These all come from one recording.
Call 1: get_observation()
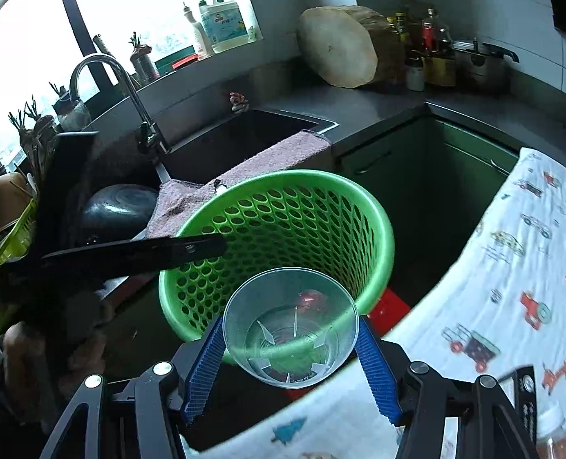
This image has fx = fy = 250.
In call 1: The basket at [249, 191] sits 37.2 cm from the camera.
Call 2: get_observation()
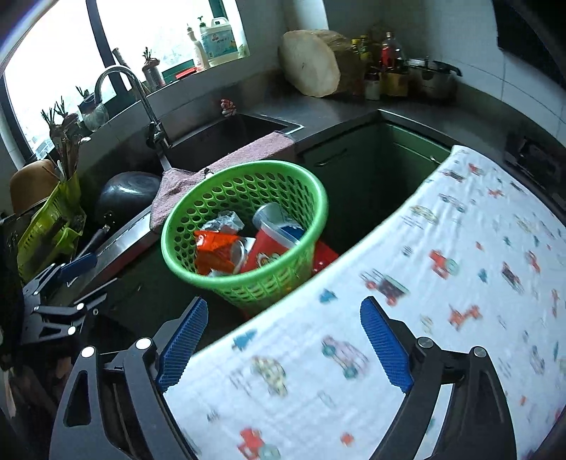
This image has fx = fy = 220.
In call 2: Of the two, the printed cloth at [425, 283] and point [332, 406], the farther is the printed cloth at [425, 283].
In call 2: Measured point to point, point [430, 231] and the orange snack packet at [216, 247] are 31.3 cm apart.
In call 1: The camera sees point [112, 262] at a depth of 11.2 cm.
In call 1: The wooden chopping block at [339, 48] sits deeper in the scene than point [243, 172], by 17.1 cm.
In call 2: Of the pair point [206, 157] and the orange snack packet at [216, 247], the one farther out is point [206, 157].
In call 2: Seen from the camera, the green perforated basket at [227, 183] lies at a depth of 42.1 cm.
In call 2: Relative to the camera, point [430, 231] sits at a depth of 24.6 cm.
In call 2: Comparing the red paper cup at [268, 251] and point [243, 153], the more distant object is point [243, 153].
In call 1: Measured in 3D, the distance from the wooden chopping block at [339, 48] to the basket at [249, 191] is 60.0 cm.
